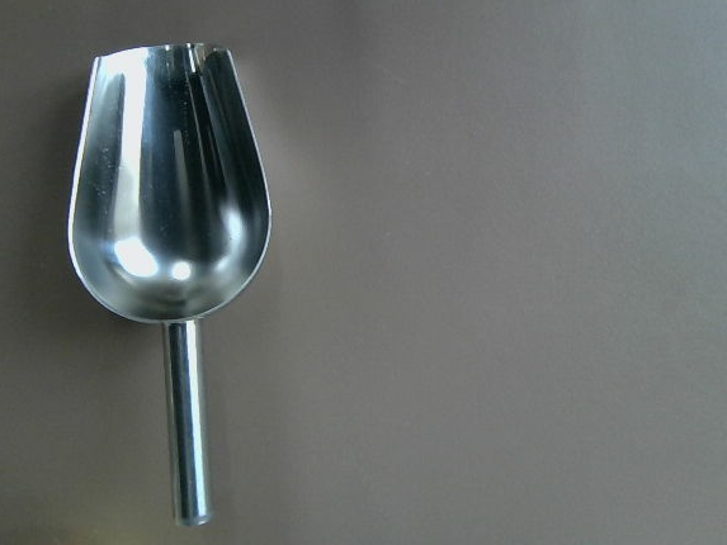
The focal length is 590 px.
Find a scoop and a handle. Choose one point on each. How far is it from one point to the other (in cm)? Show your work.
Scoop: at (165, 217), depth ≈ 29.2 cm
Handle: at (187, 423), depth ≈ 29.3 cm
Difference across the image ≈ 10.4 cm
Depth difference = 29.3 - 29.2 = 0.1 cm
Straight-line distance = sqrt(difference across the image^2 + depth difference^2) = sqrt(10.4^2 + 0.1^2) = 10.4 cm
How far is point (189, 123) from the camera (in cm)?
29.6
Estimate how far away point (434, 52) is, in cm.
31.6
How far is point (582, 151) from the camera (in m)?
0.320
